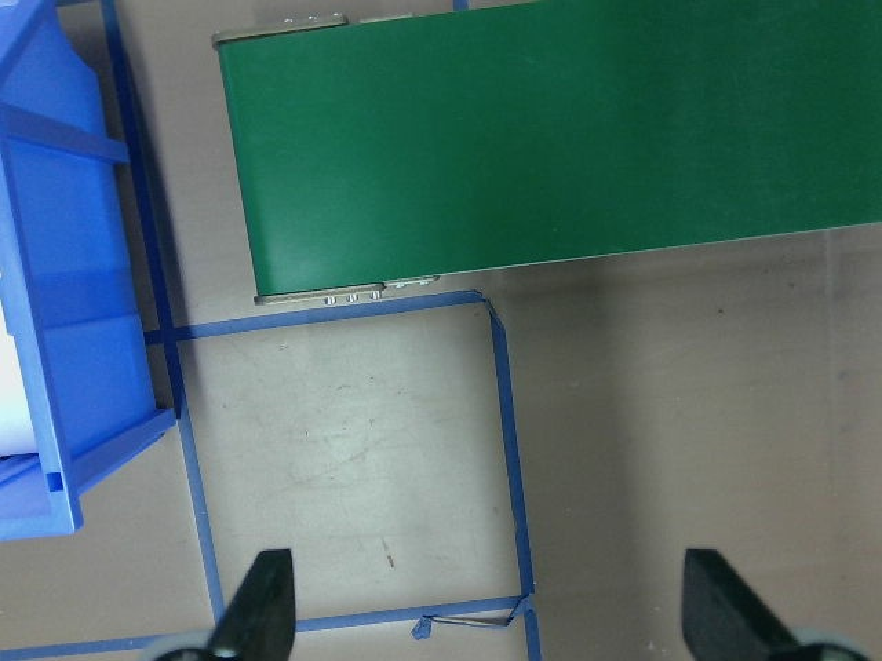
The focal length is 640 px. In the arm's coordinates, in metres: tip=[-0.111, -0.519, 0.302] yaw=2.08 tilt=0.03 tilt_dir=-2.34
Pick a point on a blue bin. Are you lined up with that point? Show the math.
Blue bin: at (77, 406)
Spot straight below the gripper: (468, 373)
Gap right in the picture ≈ -0.229 m
Gap up in the picture ≈ 0.001 m
Picture right, in the arm's axes = (cos(yaw), sin(yaw)) = (cos(2.08), sin(2.08)) = (-0.487, 0.873)
Picture up, in the arm's axes = (-sin(yaw), cos(yaw)) = (-0.873, -0.487)
Move = gap right × picture right + gap up × picture up = -0.229 × (-0.487, 0.873) + 0.001 × (-0.873, -0.487) = (0.111, -0.200) m
New position = tip + move = (-0.111, -0.519) + (0.111, -0.200) = (0.000, -0.719) m
Length of the move = √(0.111² + (-0.200)²) = 0.229 m
Lined up (within 0.02 m)? 0.229 ≥ 0.02, so no
